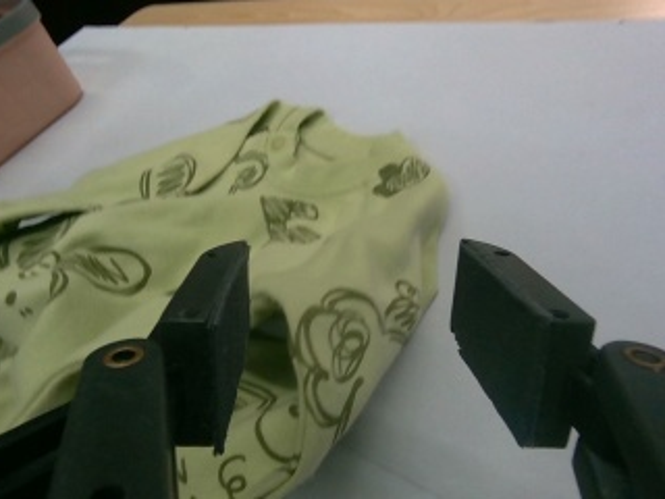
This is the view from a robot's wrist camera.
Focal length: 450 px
[request] What distance separates pixel (329, 387) from the camera?
[1] 8.2in [2] 19.5in [3] 5.3in [4] 12.6in
[reply] 3
[request] What distance separates pixel (121, 252) from the camera?
[1] 3.8in [2] 8.0in [3] 1.9in
[reply] 2
[request] What distance separates pixel (142, 104) from the camera?
[1] 28.6in [2] 15.2in
[reply] 2
[request] What distance separates pixel (564, 310) from the camera?
[1] 1.4in [2] 2.9in
[reply] 2
